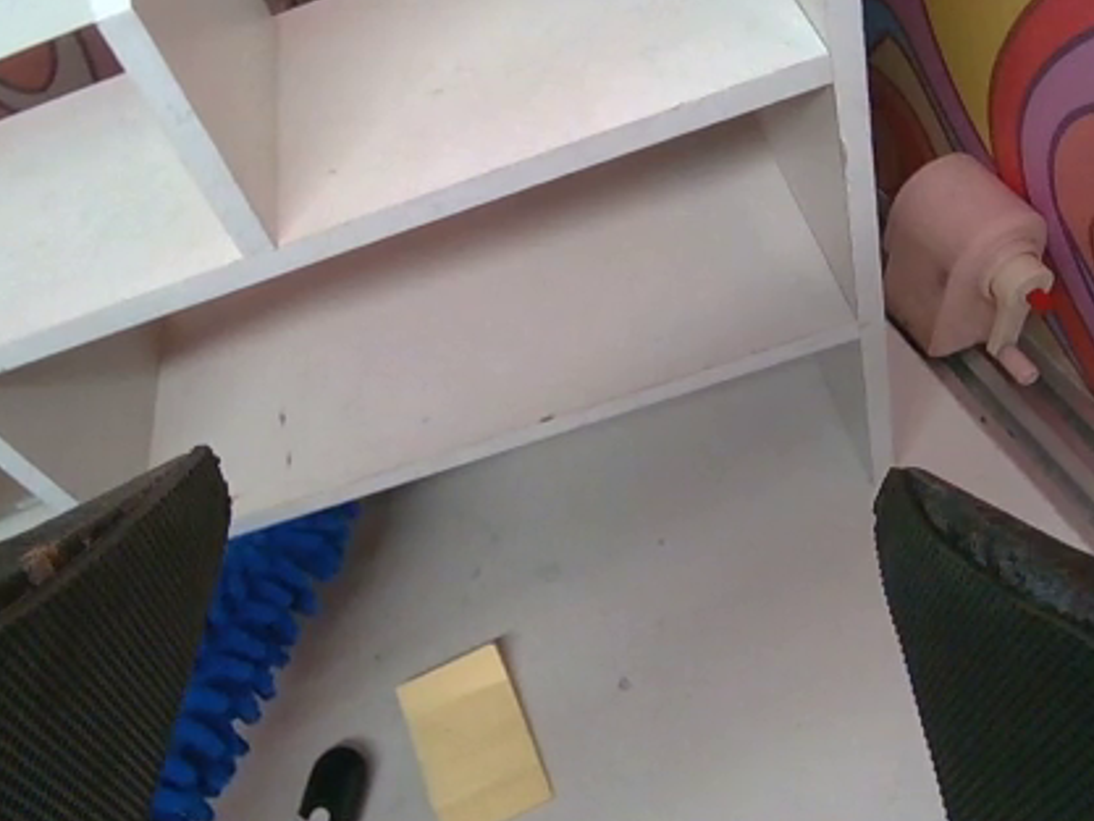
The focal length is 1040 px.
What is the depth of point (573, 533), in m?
0.53
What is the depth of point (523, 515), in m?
0.54
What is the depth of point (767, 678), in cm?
45.3
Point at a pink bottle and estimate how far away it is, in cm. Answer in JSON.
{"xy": [969, 274], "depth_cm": 49.0}
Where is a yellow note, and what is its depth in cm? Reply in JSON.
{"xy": [486, 777], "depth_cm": 45.7}
